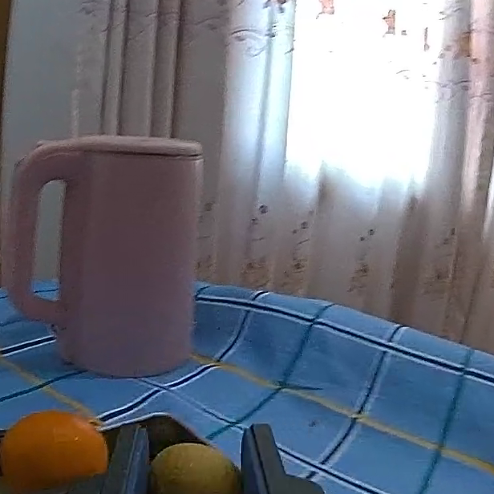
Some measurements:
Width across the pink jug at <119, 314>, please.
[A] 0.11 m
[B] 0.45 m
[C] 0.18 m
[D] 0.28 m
[C]
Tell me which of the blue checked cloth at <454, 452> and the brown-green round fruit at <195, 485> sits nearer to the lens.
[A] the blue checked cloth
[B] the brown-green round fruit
[B]
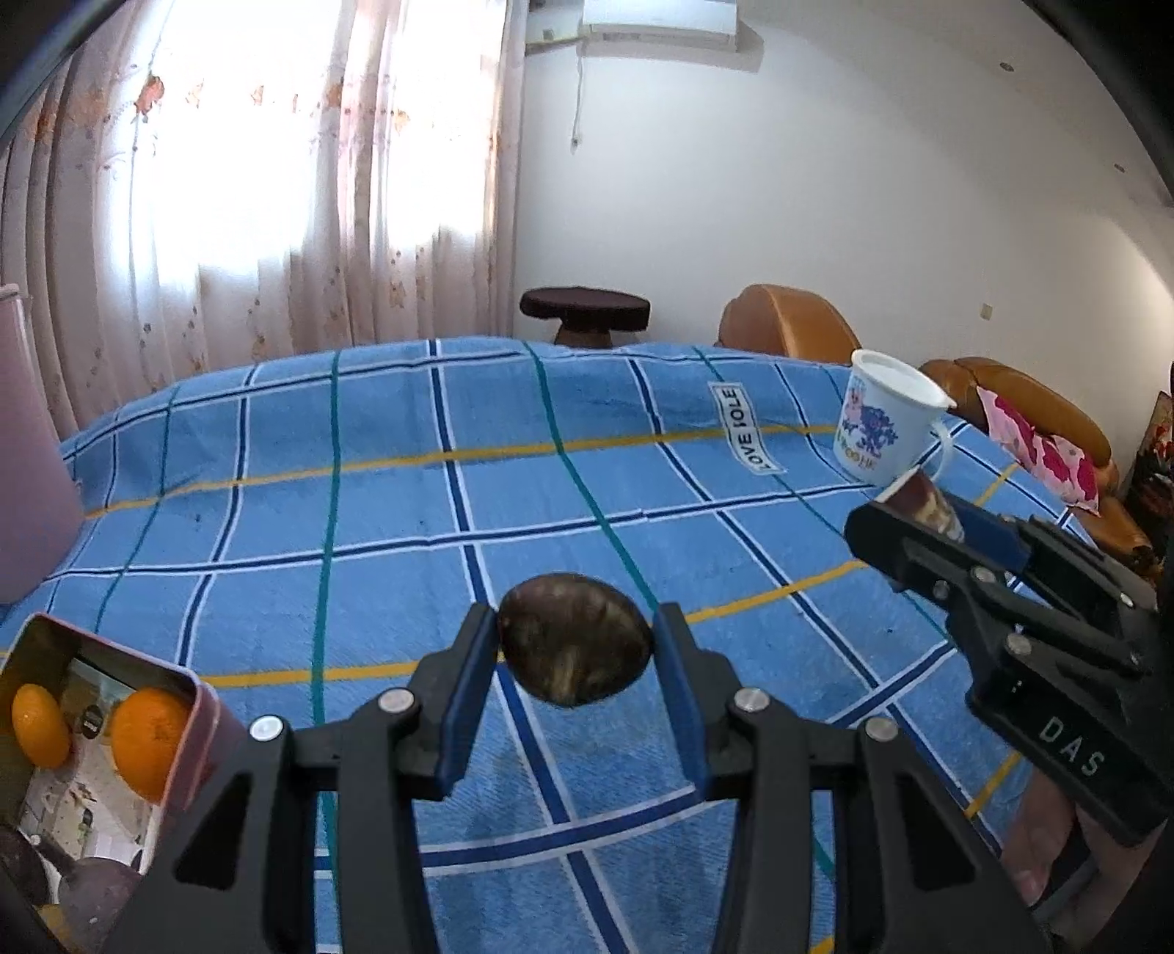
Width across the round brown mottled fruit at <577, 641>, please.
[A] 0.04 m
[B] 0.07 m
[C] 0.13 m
[A]
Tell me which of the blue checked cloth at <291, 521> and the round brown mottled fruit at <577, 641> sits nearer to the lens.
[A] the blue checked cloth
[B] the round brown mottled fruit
[B]
